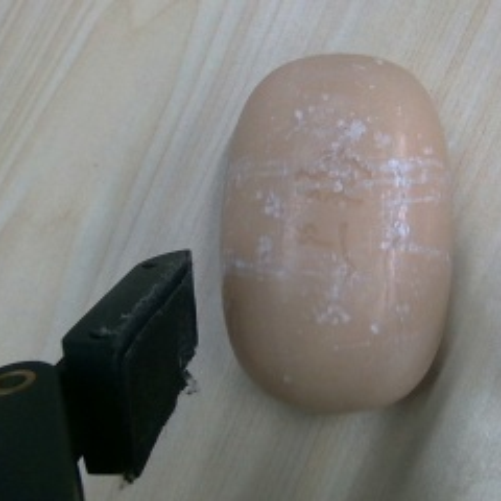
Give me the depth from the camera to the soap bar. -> 0.104 meters.
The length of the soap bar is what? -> 0.089 meters.
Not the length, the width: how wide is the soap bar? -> 0.056 meters.
